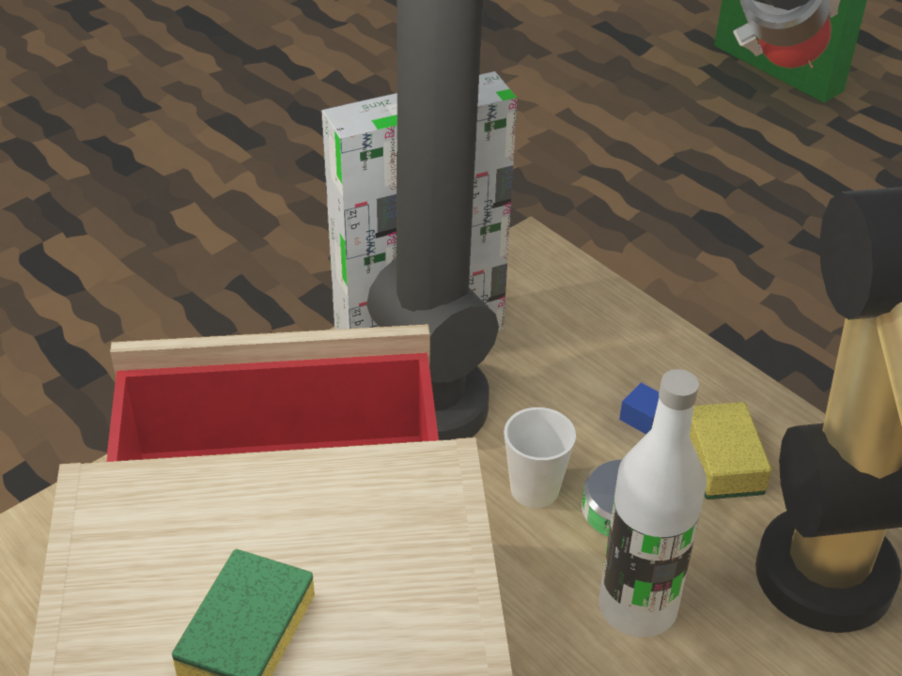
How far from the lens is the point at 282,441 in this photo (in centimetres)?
121.1

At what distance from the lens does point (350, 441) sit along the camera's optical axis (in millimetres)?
1218

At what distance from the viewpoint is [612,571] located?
1223 millimetres

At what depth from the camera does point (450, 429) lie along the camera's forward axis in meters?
1.41

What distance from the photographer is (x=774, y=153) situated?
3.16 metres

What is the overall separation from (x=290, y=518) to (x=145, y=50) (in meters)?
2.71

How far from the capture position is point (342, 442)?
1217 millimetres

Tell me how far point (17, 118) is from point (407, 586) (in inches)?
102.08

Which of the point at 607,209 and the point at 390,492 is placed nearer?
the point at 390,492

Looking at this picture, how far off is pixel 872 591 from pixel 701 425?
246 millimetres

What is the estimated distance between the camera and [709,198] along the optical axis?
302.9 centimetres

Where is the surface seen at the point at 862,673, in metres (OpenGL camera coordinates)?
(0.378, -0.309, -1.232)

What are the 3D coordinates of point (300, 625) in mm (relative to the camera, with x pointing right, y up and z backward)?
(-102, -195, -909)

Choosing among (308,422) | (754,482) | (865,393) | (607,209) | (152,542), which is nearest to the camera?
(152,542)

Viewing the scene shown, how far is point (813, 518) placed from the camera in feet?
3.86

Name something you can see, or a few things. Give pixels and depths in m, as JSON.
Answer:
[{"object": "sponge", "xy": [729, 451], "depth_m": 1.377}]

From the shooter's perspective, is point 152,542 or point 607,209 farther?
point 607,209

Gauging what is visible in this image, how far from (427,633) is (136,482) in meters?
0.26
